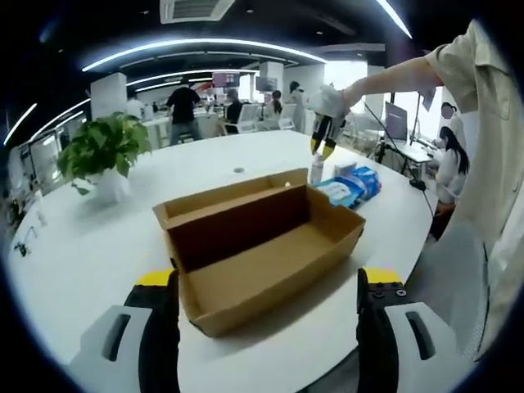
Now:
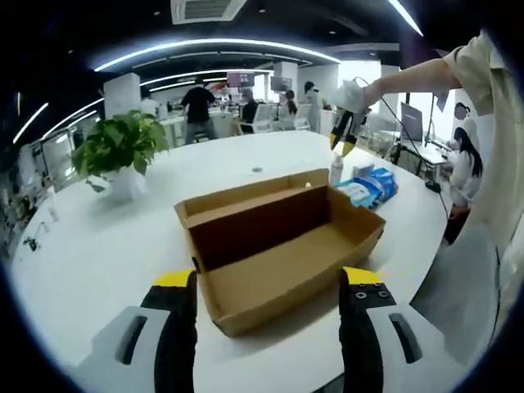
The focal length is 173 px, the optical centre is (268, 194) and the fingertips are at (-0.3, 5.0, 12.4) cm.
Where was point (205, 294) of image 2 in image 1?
[182, 294]
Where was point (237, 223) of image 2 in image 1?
[215, 224]
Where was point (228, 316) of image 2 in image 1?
[205, 315]
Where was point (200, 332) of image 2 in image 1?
[182, 330]
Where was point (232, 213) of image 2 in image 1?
[211, 214]
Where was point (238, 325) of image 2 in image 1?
[218, 325]
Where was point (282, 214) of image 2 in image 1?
[260, 213]
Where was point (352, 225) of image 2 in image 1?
[331, 224]
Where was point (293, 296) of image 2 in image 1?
[269, 296]
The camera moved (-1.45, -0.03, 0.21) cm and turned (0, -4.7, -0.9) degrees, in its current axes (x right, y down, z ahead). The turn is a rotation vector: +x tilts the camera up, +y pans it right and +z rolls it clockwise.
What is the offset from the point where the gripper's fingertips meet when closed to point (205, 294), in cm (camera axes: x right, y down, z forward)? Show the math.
Same point in image 1: (182, 294)
Lens distortion: too large to triangulate
Depth by eye ≈ 15.8 cm
Right of the camera ≈ -6.9 cm
Down from the camera ≈ 10.9 cm
From the fingertips = (right, down, depth) − fingertips = (-6.9, 10.9, 15.8) − (-0.3, 5.0, 12.4) = (-6.6, 5.9, 3.4) cm
Between the fingers? no
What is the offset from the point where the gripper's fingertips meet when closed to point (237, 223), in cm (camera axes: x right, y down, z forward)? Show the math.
Same point in image 1: (215, 224)
Lens distortion: small
With the camera's turn undone = (215, 224) rotated by (0, 4.7, 0.9) degrees = (230, 223)
Shift in x = 230 − 237 = -7 px, too small to triangulate
Depth by eye ≈ 28.1 cm
Right of the camera = (x − centre x) × depth ÷ focal length = (237 − 268) × 28.1 ÷ 173 = -5.0 cm
Down from the camera = (y − centre y) × depth ÷ focal length = (223 − 194) × 28.1 ÷ 173 = 4.7 cm
From the fingertips = (right, down, depth) − fingertips = (-5.0, 4.7, 28.1) − (-0.3, 5.0, 12.4) = (-4.7, -0.3, 15.7) cm
Between the fingers? no
